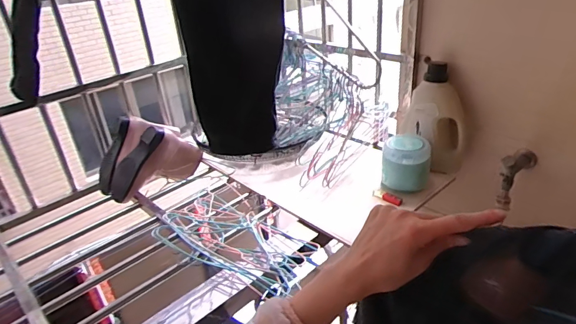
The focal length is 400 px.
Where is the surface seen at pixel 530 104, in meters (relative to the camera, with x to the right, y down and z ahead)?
(0.651, -0.154, 1.080)

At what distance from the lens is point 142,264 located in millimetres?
934

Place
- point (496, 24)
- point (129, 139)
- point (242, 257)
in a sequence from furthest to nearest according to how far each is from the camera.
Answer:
point (129, 139) > point (496, 24) > point (242, 257)

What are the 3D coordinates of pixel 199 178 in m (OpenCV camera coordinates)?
(-0.272, 0.050, 1.237)

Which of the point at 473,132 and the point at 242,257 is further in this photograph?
the point at 473,132

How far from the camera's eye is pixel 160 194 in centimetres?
120.6

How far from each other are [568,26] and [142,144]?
1166mm

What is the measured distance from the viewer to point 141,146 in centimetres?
114.2

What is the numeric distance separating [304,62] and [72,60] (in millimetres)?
671

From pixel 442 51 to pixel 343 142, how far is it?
36.1 centimetres

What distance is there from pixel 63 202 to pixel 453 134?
3.693 ft

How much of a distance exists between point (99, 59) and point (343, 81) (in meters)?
0.667

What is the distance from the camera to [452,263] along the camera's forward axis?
0.420 meters

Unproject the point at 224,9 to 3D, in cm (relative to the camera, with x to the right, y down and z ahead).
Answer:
(-12.3, -29.4, 77.9)

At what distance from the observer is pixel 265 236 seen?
0.928m

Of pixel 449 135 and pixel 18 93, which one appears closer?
pixel 18 93

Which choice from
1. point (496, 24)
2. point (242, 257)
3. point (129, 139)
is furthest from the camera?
point (129, 139)

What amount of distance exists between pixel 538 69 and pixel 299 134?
2.173 ft

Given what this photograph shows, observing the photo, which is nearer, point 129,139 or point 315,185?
point 315,185

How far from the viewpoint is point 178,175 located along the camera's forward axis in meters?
1.252

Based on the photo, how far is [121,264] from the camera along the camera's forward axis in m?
0.914

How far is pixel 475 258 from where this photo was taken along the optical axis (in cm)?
39.6

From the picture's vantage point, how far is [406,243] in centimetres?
39.7
